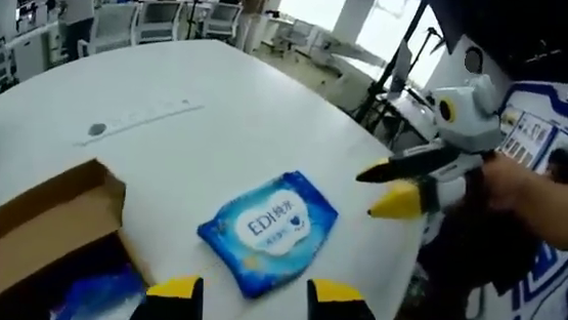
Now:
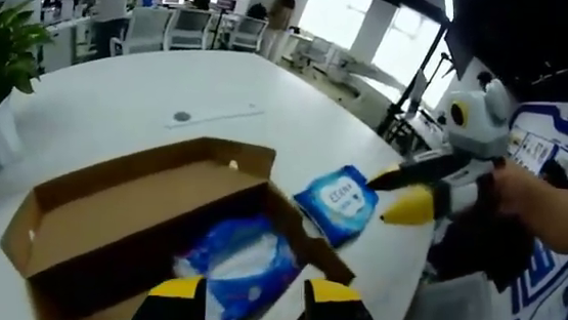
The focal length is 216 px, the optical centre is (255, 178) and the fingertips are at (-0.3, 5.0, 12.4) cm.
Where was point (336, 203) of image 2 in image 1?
[258, 236]
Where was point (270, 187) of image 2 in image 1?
[122, 236]
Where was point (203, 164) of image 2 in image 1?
[89, 195]
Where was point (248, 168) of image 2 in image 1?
[114, 206]
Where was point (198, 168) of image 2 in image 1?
[83, 201]
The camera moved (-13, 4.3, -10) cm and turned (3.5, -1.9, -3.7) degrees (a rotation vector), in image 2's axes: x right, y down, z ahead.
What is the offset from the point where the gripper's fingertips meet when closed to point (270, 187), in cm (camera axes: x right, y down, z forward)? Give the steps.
Same point in image 1: (122, 236)
Lens distortion: too large to triangulate
Depth by eye ≈ 25.6 cm
Right of the camera = (x - centre x) × depth / focal length = (270 - 255) × 25.6 / 216 = 1.8 cm
Down from the camera = (y - centre y) × depth / focal length = (187 - 178) × 25.6 / 216 = 1.1 cm
Offset = (right, down, depth) - fingertips = (1.8, 1.1, 25.6) - (-0.3, 5.0, 12.4) = (2.1, -3.9, 13.2) cm
Between the fingers? no
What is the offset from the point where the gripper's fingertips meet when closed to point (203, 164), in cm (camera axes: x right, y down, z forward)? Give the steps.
Same point in image 1: (89, 195)
Lens distortion: too large to triangulate
Depth by eye ≈ 34.2 cm
Right of the camera ≈ -8.5 cm
Down from the camera ≈ -2.2 cm
Offset = (right, down, depth) - fingertips = (-8.5, -2.2, 34.2) - (-0.3, 5.0, 12.4) = (-8.2, -7.2, 21.8) cm
Between the fingers? no
